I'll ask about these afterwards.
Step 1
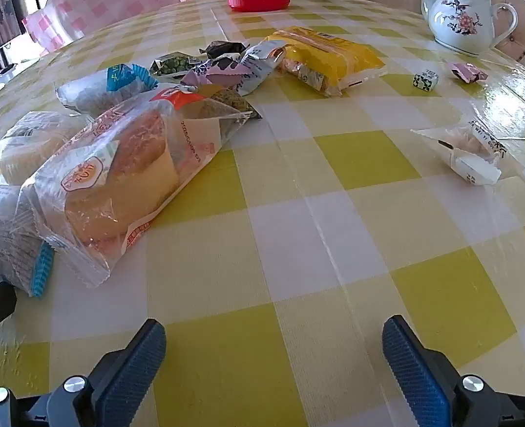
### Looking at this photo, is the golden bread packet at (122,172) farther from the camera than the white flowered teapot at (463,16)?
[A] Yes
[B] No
B

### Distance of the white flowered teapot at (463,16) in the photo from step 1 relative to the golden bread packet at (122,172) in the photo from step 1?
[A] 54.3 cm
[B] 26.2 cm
A

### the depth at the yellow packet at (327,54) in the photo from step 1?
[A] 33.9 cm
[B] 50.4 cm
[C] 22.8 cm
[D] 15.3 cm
C

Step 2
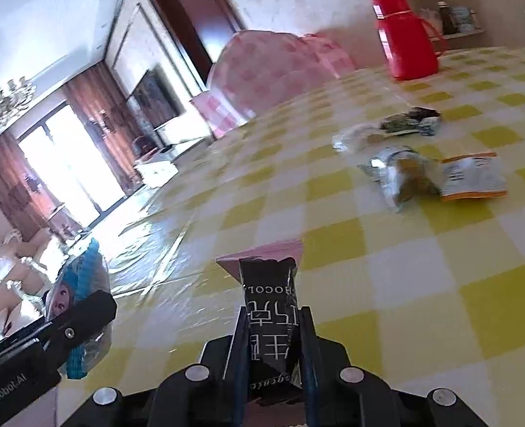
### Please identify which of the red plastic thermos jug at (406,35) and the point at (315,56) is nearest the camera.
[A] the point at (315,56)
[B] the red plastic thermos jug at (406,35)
B

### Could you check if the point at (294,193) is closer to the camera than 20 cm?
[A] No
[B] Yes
A

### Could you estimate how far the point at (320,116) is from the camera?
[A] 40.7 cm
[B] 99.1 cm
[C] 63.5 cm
C

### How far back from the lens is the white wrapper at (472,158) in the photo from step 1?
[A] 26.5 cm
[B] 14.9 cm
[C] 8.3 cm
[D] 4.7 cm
B

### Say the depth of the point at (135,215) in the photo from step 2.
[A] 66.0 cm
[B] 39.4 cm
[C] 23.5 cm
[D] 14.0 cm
A

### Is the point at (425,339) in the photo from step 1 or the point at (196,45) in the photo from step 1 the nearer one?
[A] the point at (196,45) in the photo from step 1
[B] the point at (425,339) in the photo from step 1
B

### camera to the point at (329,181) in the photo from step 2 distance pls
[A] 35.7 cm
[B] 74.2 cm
A

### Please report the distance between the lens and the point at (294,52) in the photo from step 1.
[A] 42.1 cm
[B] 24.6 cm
B

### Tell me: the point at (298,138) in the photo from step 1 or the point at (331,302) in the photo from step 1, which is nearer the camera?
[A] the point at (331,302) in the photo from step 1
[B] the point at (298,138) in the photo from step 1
A

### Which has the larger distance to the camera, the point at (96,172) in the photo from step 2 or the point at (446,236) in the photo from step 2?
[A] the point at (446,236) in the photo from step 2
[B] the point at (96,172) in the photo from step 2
B

